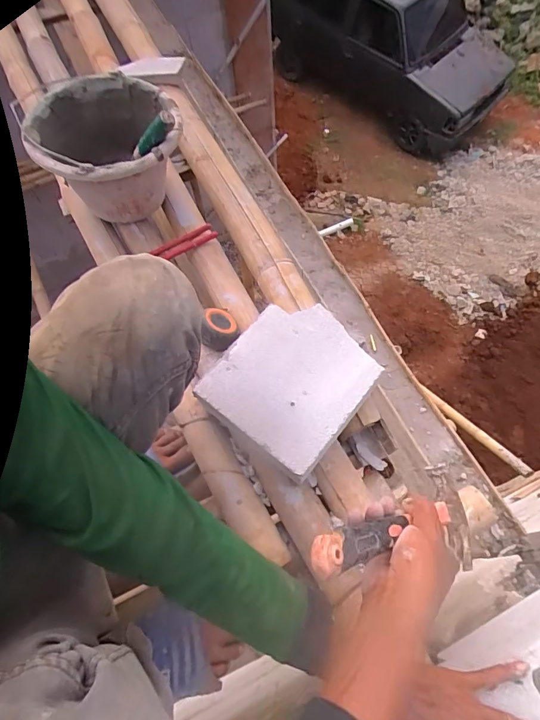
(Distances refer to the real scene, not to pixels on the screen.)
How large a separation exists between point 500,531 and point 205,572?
104.2cm

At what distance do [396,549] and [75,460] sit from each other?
0.902ft

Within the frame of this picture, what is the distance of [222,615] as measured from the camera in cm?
40.6

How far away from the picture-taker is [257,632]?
407mm

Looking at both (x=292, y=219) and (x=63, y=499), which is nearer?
(x=63, y=499)

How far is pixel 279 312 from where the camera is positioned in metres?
0.66

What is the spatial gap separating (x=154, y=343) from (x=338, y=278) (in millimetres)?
1268

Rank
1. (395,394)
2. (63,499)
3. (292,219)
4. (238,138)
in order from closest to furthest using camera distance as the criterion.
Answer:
(63,499)
(395,394)
(292,219)
(238,138)

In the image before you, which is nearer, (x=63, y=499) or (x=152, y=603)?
(x=63, y=499)

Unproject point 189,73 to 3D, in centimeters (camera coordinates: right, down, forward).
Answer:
(-36.0, -127.7, 191.3)

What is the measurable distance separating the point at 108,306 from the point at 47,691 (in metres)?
0.24

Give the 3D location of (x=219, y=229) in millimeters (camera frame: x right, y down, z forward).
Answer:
(-102, -265, 871)

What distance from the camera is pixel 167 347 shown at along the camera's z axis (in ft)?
1.16

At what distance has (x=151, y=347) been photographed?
1.140 feet

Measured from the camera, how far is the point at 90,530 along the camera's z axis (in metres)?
0.34

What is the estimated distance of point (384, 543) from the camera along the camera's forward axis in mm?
378

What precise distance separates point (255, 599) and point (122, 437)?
198mm

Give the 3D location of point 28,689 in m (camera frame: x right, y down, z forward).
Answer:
(-0.117, 0.159, 0.207)

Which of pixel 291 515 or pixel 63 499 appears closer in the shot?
pixel 63 499

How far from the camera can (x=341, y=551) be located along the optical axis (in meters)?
0.32

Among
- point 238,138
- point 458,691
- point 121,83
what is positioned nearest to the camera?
point 458,691

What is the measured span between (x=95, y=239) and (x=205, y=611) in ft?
2.46

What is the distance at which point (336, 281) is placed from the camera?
153.1cm
